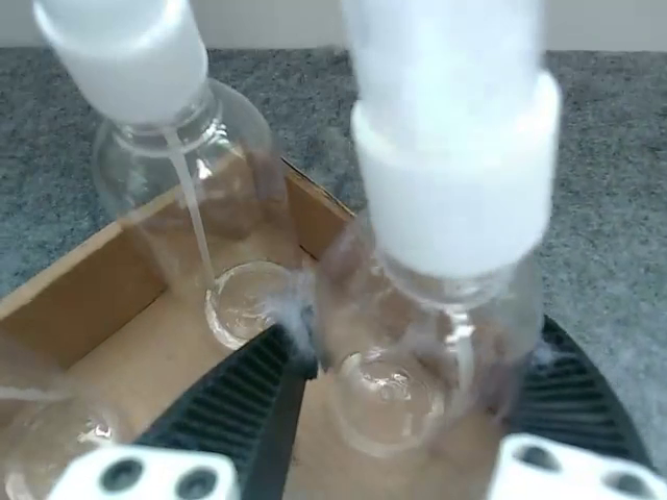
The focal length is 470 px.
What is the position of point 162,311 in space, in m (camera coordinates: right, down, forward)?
(-0.064, 0.024, 0.177)

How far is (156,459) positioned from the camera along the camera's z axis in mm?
75

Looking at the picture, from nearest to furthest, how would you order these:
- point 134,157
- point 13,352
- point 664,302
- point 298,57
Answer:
1. point 134,157
2. point 13,352
3. point 664,302
4. point 298,57

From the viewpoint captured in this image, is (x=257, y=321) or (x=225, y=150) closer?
(x=225, y=150)

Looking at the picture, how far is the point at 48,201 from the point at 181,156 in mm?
151

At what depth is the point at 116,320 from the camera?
170 millimetres

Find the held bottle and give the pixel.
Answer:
(427, 302)

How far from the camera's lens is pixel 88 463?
0.074 metres

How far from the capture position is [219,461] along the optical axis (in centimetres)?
7.6

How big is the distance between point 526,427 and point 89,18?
96mm

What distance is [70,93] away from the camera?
250 millimetres

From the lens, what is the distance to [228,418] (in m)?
0.092

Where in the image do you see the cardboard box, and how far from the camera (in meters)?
(89,298), 0.155 meters

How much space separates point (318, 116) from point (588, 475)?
194 mm

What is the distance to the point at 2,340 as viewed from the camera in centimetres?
13.8

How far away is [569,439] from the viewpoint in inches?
3.13

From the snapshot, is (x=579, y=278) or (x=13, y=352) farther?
(x=579, y=278)

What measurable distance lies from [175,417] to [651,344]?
6.27 inches

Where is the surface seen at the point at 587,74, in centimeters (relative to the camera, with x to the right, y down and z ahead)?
(12.7, -8.7, 23.5)
